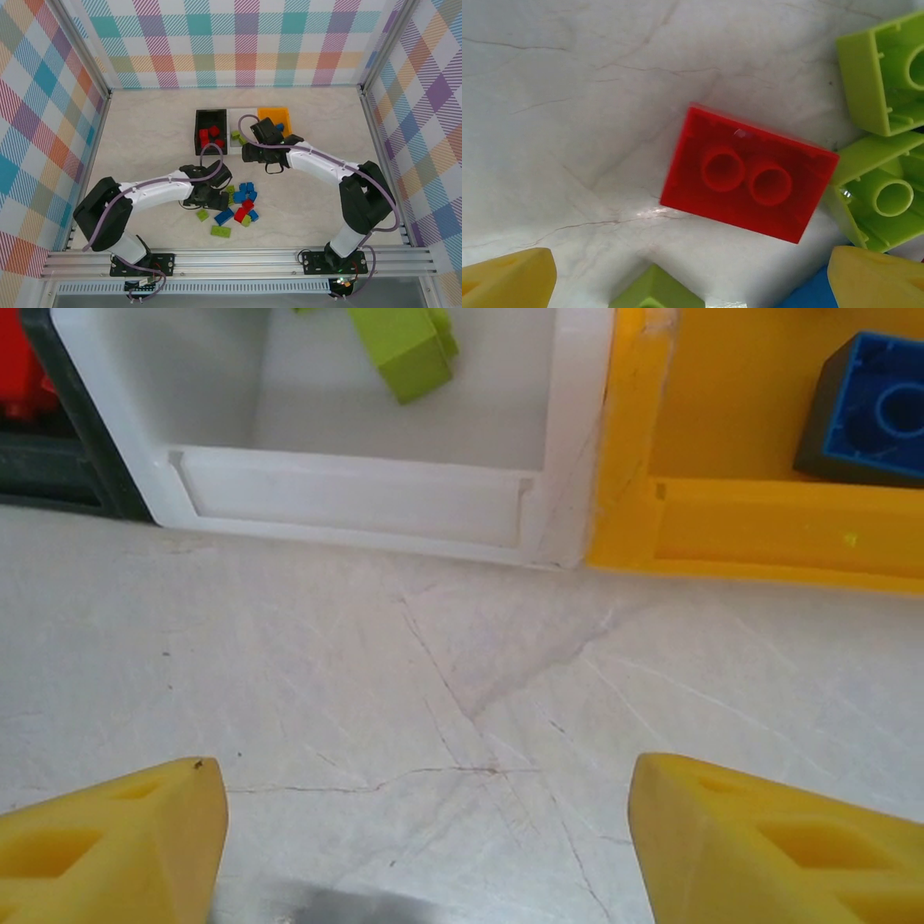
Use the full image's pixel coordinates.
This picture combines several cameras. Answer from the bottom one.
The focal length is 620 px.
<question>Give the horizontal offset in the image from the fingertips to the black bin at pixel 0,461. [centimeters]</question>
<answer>Should be 12.7 centimeters left.</answer>
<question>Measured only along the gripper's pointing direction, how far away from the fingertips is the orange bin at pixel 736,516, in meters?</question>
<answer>Close to 0.056 meters.</answer>
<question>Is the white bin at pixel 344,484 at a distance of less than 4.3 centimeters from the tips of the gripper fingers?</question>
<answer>no</answer>
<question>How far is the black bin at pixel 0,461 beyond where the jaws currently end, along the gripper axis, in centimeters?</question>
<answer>Around 10.9 centimeters forward.</answer>
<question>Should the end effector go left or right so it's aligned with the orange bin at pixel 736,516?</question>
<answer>Right, no doubt.</answer>
